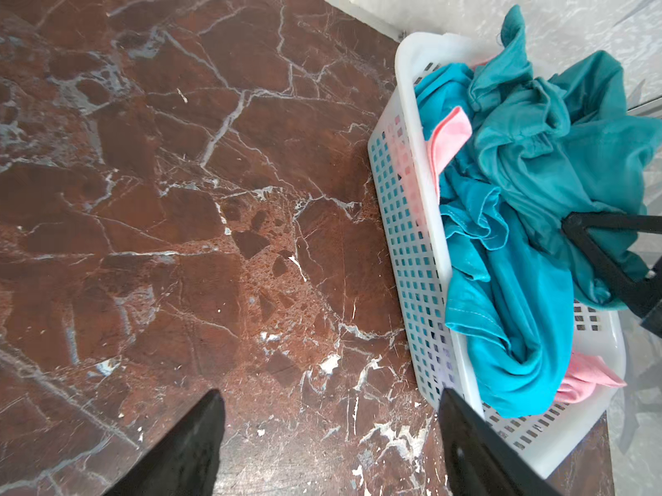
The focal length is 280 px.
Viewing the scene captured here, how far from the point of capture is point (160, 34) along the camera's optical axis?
0.23 metres

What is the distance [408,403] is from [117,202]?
32.3 cm

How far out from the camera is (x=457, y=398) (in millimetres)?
85

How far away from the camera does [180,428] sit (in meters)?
0.07

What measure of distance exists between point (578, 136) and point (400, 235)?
157 millimetres

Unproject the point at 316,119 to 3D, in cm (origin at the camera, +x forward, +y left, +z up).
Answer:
(29.2, 1.5, 12.6)

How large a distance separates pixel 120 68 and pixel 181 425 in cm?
25.7

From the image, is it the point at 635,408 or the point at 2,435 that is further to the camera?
the point at 635,408

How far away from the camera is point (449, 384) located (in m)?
0.23

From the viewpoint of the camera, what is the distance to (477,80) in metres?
0.22

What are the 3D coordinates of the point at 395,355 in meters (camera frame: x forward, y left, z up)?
(0.302, -0.070, -0.109)

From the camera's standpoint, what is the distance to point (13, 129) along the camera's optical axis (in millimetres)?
184

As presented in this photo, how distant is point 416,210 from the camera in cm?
23.6

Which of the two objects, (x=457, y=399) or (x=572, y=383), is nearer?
(x=457, y=399)

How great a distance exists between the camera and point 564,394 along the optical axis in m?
0.28

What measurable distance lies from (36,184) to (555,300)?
0.38 metres

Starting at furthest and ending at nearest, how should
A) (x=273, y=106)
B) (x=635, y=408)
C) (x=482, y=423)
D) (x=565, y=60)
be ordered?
(x=635, y=408)
(x=565, y=60)
(x=273, y=106)
(x=482, y=423)

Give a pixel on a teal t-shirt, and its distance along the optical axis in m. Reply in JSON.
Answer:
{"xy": [527, 172], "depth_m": 0.217}
